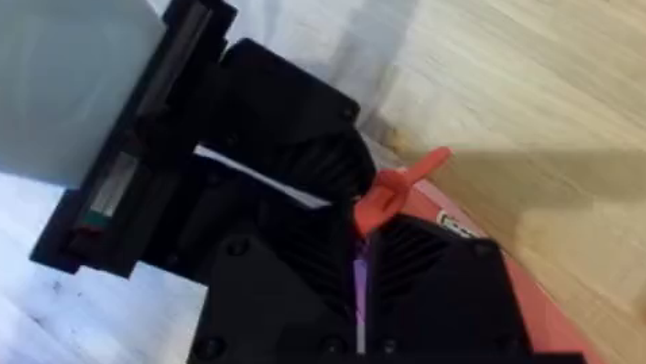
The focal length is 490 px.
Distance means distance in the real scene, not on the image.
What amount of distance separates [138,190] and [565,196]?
0.23 m

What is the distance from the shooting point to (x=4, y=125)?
0.369ft

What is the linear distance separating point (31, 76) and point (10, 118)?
0.01m

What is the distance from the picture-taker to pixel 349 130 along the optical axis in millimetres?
197

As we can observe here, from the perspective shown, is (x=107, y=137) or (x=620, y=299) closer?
(x=107, y=137)

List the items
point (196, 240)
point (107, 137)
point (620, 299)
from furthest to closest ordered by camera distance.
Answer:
point (620, 299)
point (196, 240)
point (107, 137)

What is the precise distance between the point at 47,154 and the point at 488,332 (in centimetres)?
12.7

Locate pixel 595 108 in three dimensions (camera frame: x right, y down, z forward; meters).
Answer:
(0.156, -0.042, 0.273)

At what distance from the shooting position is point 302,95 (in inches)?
7.42

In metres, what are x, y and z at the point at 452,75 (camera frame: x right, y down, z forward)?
(0.077, -0.064, 0.290)

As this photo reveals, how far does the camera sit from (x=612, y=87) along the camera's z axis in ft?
0.89

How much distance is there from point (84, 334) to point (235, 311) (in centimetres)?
23.3

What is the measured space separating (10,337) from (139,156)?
27.4cm

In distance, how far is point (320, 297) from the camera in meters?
0.16

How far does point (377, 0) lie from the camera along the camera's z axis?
30.0cm

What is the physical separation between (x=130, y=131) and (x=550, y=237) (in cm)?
23.3

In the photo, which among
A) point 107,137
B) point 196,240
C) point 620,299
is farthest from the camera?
point 620,299

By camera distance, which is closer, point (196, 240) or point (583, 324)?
point (196, 240)

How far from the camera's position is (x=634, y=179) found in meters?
0.27

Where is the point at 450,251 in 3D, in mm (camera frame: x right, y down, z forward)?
(44, 24, 167)

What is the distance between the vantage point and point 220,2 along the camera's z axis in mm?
161

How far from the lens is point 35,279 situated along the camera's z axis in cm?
34.4

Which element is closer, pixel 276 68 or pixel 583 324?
pixel 276 68
